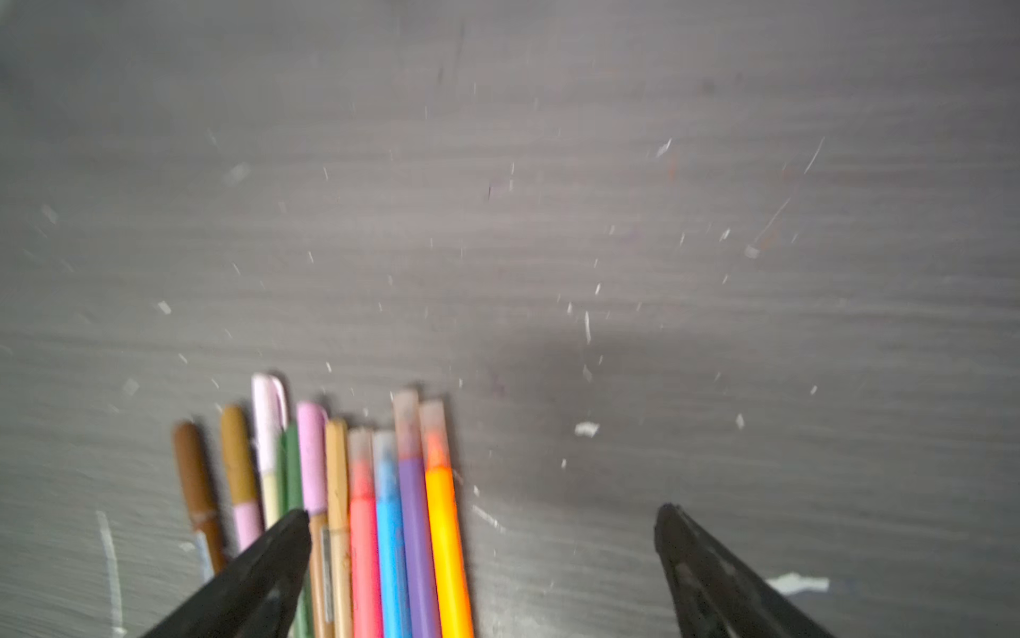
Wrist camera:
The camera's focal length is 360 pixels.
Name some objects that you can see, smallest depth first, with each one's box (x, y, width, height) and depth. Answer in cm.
purple marker: [393, 389, 48, 249], 17.9 cm
orange marker: [419, 400, 54, 238], 18.1 cm
pink marker: [348, 428, 36, 210], 18.2 cm
blue marker: [372, 431, 40, 207], 18.5 cm
green pencil: [277, 423, 36, 215], 20.6 cm
beige pen: [325, 419, 28, 219], 21.2 cm
brown capped pen: [221, 405, 43, 148], 21.5 cm
pink capped pen: [297, 402, 37, 235], 21.6 cm
brown capped pen: [173, 422, 53, 159], 21.7 cm

